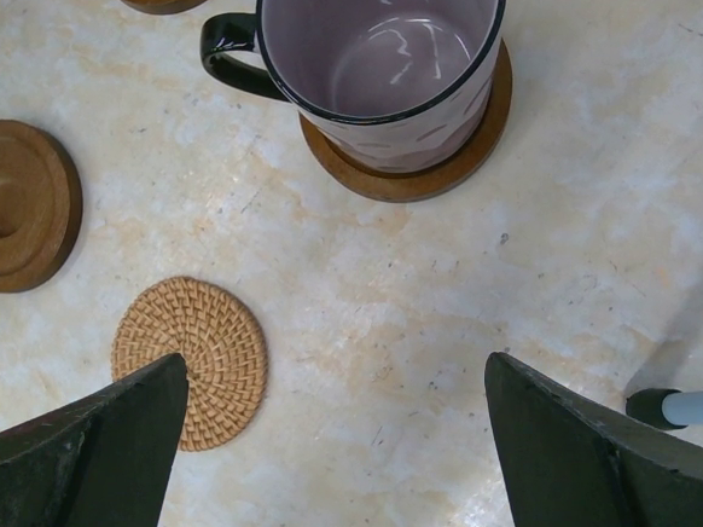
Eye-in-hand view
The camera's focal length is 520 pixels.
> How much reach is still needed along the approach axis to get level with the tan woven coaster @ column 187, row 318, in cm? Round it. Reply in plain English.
Along the gripper's pointing direction, the tan woven coaster @ column 187, row 318 lies ahead of the fingertips by 10 centimeters.
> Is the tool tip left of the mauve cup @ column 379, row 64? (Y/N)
Y
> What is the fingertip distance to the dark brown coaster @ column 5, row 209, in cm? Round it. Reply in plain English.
Right now, the dark brown coaster @ column 5, row 209 is 29 centimeters from the gripper tips.
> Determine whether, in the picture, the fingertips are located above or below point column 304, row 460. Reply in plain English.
The fingertips appear above point column 304, row 460 in the picture.
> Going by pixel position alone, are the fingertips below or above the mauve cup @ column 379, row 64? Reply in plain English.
The fingertips appear below the mauve cup @ column 379, row 64 in the frame.
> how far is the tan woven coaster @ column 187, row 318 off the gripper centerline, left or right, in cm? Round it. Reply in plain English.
For the fingers to line up with the tan woven coaster @ column 187, row 318, the hand should shift 9 centimeters left.
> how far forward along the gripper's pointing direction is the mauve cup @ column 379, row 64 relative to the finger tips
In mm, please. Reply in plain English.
Ignoring sideways offset, the mauve cup @ column 379, row 64 is ahead of the fingertips along the gripper's pointing direction by 180 millimeters.
